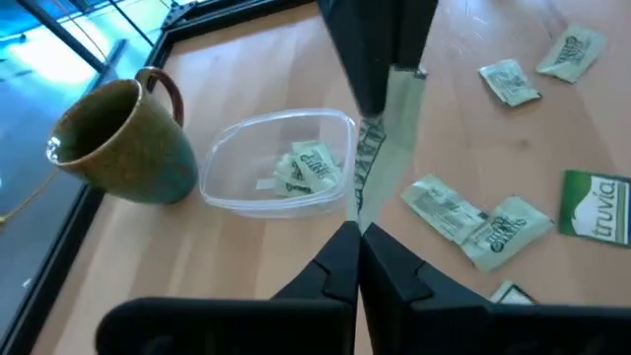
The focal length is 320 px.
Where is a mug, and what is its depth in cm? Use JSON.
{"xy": [119, 146], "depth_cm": 26.7}
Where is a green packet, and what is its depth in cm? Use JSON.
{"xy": [595, 200], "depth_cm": 22.4}
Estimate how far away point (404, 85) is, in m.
0.093
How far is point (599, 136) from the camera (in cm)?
24.6
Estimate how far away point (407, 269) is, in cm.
7.0
